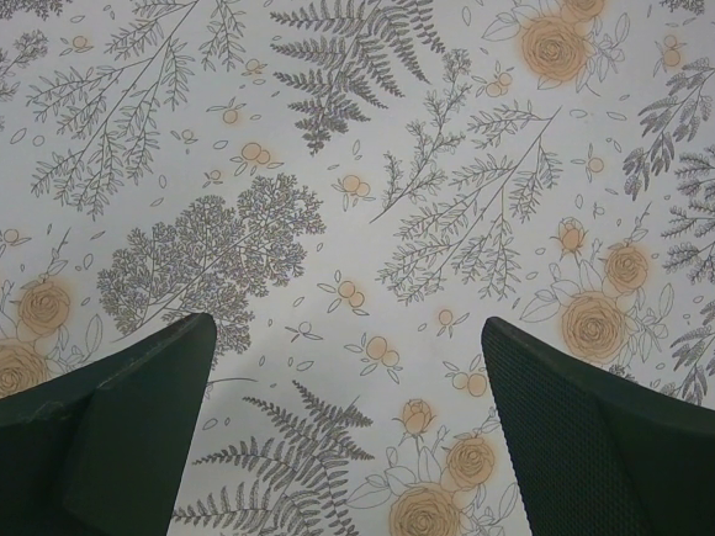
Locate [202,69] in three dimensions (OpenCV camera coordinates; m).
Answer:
(-0.090, -0.115, 0.277)

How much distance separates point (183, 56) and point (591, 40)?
9.81 inches

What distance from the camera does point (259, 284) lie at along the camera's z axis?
269mm

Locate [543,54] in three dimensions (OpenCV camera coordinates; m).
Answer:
(0.114, -0.131, 0.298)

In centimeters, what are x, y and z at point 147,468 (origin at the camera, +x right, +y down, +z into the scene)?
(-4.5, 4.3, 10.3)

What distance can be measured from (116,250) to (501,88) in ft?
0.798

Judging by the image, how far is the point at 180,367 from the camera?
12.3cm

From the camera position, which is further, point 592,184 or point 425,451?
point 592,184

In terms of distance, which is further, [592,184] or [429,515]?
[592,184]

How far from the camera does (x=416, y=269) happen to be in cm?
27.7

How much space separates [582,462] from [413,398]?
188 mm

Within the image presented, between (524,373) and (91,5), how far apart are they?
30.8cm

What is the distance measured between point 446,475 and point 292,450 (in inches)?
3.40

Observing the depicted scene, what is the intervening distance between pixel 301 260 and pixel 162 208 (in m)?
0.083

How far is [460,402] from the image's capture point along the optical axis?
0.272 metres

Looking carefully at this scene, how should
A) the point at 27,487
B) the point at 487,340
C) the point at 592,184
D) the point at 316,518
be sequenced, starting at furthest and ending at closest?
the point at 592,184
the point at 316,518
the point at 487,340
the point at 27,487

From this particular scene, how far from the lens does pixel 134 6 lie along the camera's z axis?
277mm

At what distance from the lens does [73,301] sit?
259mm

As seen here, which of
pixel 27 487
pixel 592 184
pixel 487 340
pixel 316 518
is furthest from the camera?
pixel 592 184

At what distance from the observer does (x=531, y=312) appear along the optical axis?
281 mm

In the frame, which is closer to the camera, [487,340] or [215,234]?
[487,340]

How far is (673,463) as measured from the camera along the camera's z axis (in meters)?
0.062

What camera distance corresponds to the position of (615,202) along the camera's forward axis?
0.293m
